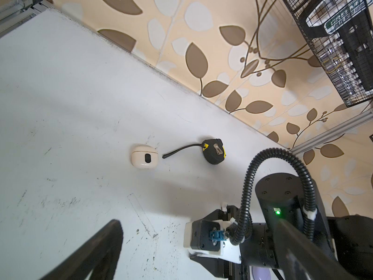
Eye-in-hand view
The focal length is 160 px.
From the camera, how far is the shut cream case seen at (144, 157)? Answer: 323 millimeters.
depth from camera for the surface at (95, 66) Answer: 398 millimeters.
camera to the surface at (148, 204) distance pls Answer: 308 millimeters.
Check the photo: how much farther is the surface at (182, 223) than the surface at (280, 202)? Answer: 149 millimeters.
Check which of the surface at (344, 120) and the surface at (103, 105) is farther from the camera. Answer: The surface at (344, 120).
What is the depth value of the surface at (213, 133)? Answer: 526 millimeters.
distance the surface at (344, 120) and the surface at (213, 133) Answer: 704 millimeters.
Give an estimate of the distance between the surface at (148, 204) and the shut cream case seen at (144, 157). Answer: 84 millimeters.
